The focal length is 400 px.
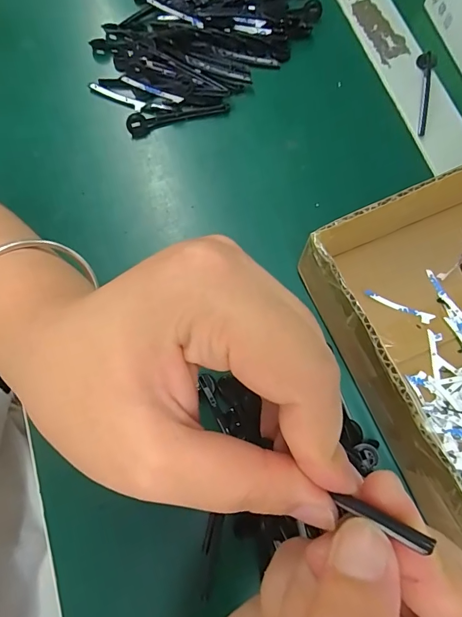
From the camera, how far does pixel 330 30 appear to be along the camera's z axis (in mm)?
308

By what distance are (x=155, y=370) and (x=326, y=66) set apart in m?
0.292

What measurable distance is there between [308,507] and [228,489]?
0.075 ft

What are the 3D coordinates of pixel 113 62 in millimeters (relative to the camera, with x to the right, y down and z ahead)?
(-91, -190, 305)

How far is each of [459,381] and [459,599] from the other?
0.155m

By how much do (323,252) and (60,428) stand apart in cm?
14.7

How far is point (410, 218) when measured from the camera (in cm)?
25.7

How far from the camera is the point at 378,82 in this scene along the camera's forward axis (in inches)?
11.69

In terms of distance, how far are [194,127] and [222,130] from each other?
0.82 inches

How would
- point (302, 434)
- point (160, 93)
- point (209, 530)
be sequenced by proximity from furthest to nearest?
point (160, 93) → point (209, 530) → point (302, 434)

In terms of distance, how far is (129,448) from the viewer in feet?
0.340

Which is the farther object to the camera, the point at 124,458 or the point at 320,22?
the point at 320,22

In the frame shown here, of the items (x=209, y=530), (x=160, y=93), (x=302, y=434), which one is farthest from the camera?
(x=160, y=93)

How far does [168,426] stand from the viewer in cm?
10.6

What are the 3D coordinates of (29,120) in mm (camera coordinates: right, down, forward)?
(-156, -145, 306)

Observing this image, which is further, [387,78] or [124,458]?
[387,78]

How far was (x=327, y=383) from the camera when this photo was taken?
0.099 metres

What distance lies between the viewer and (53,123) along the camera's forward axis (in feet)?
0.975

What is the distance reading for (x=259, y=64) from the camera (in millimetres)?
300

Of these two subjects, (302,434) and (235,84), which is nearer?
(302,434)

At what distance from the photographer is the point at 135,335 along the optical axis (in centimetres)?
10.3

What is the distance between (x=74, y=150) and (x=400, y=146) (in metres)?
0.238

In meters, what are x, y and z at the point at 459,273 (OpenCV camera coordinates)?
(0.141, -0.021, 0.244)
